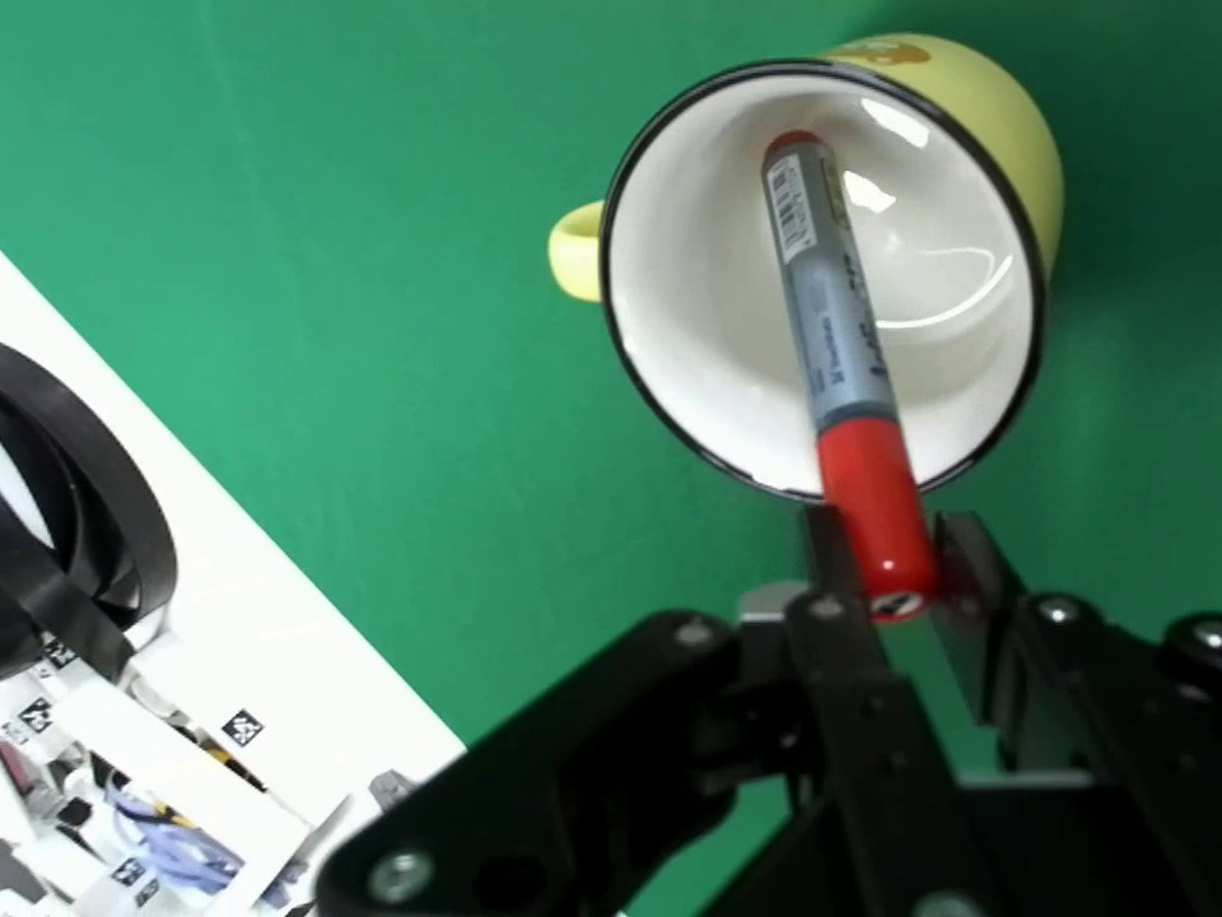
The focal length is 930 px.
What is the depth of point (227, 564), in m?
0.538
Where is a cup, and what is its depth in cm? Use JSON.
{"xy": [928, 122], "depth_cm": 16.5}
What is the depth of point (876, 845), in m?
0.077
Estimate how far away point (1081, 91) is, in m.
0.231
